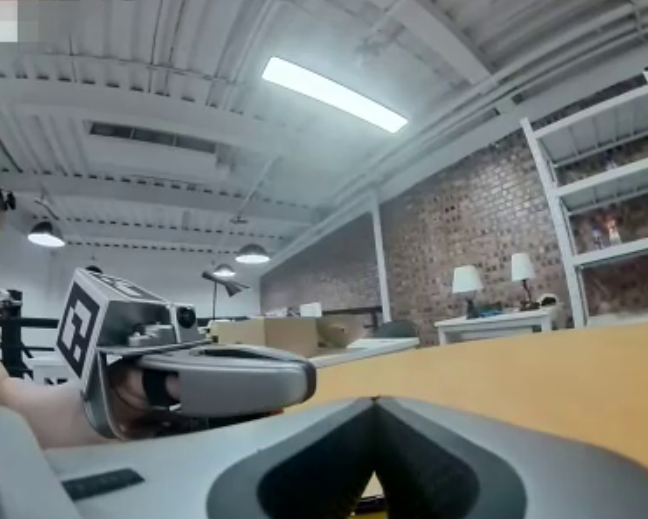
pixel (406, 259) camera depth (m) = 2.99
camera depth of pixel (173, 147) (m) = 2.55
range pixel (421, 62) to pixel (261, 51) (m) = 1.35
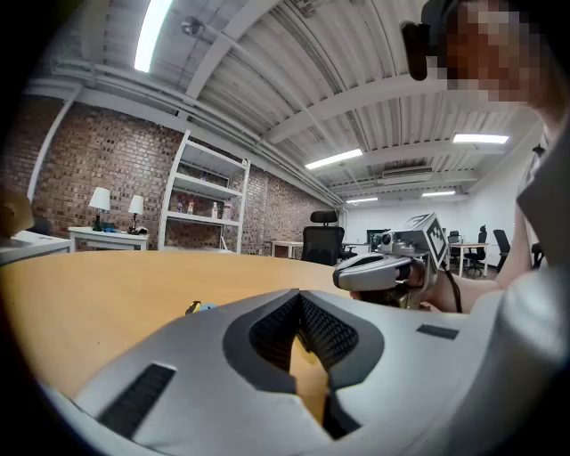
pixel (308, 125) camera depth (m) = 1.92
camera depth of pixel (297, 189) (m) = 4.06
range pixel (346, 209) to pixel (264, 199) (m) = 3.75
